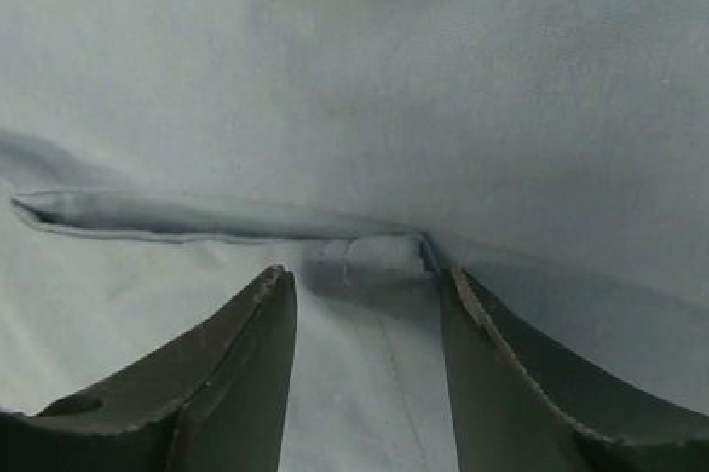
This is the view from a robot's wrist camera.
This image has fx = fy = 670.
Is the gripper pointing at the blue cloth at (109, 46) tightly enough, meaning within 3.9 cm? (Y/N)
N

Forward distance along the gripper's pointing direction, fingertips to the blue cloth at (109, 46) (cm)?
about 5.1 cm

